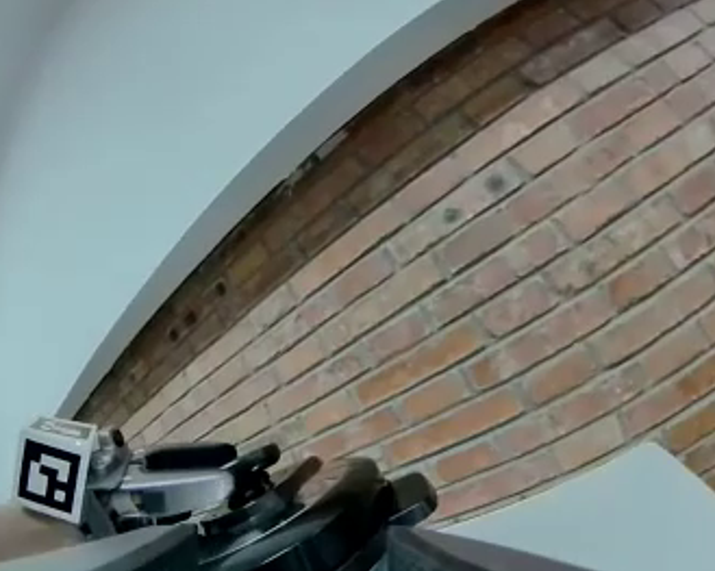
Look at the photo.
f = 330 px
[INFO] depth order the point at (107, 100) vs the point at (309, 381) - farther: The point at (107, 100)
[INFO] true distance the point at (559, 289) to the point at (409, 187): 28.1 cm
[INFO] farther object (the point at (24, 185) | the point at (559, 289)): The point at (24, 185)
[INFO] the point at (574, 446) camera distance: 43.3 cm
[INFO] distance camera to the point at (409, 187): 56.9 cm
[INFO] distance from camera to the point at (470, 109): 54.7 cm
